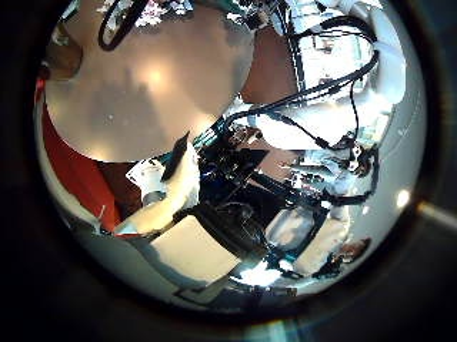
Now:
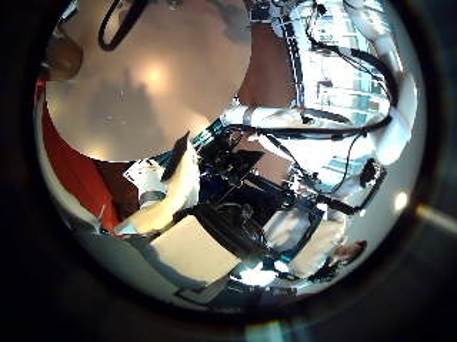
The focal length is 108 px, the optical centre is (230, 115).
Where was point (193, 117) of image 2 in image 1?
[194, 117]
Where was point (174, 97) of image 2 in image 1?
[176, 96]
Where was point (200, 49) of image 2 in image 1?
[201, 47]
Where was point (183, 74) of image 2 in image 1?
[184, 73]
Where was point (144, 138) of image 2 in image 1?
[146, 139]
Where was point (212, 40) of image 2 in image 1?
[212, 38]
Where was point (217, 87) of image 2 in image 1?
[219, 85]
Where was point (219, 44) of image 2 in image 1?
[220, 42]
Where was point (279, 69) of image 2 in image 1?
[280, 68]
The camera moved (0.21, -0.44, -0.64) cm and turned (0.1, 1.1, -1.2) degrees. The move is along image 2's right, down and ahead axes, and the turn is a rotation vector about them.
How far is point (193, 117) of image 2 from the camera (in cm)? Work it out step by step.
In image 1: (194, 117)
Lens distortion: small
Corrected for the turn = (194, 117) rotated by (-0.1, -1.1, 1.2) degrees = (192, 116)
Disparity in x = 192 - 193 = -1 px, too small to triangulate
Depth ~ 33.7 cm
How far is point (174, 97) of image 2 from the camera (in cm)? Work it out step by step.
In image 1: (176, 96)
Lens distortion: small
Corrected for the turn = (176, 96) rotated by (-0.1, -1.1, 1.2) degrees = (174, 95)
Disparity in y = 95 - 97 = -2 px, too small to triangulate
Depth ~ 29.0 cm
